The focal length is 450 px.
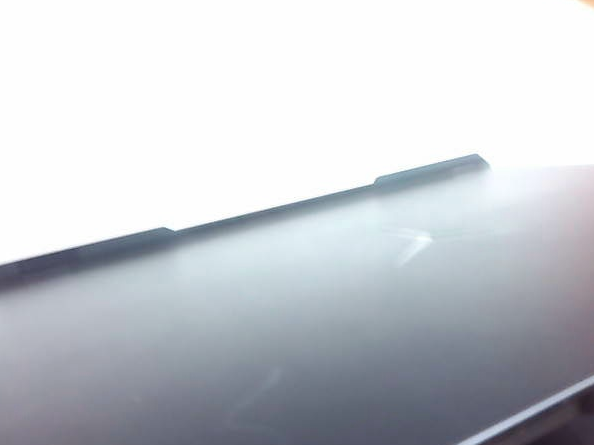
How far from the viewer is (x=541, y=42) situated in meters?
0.513

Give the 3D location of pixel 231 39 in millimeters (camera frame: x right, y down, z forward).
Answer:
(-58, -163, 411)

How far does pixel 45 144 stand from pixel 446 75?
0.360 m

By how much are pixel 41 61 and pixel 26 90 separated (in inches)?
1.26

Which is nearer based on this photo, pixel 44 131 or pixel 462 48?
pixel 44 131

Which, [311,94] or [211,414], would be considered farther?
[311,94]

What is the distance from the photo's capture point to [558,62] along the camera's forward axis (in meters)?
0.500

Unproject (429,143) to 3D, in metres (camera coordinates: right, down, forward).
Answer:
(0.118, -0.070, 0.401)

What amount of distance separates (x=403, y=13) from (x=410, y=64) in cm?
7.7

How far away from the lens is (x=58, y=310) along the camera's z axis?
0.268 metres

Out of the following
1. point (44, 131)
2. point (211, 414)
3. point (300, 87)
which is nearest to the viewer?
point (211, 414)

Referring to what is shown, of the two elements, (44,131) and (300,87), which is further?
(300,87)

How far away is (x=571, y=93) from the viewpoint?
1.563 feet

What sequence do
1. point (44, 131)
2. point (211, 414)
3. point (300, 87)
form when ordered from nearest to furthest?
point (211, 414) < point (44, 131) < point (300, 87)

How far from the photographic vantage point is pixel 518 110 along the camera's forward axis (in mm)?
447

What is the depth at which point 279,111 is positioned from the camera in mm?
385

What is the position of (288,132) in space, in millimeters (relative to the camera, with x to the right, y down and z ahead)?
(-7, -74, 377)

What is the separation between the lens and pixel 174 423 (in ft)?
0.764

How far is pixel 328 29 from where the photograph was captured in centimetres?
44.9

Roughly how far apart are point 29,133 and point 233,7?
8.54 inches

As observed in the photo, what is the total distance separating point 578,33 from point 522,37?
0.089 meters

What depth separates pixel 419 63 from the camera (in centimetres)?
45.2

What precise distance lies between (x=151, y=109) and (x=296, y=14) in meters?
0.188
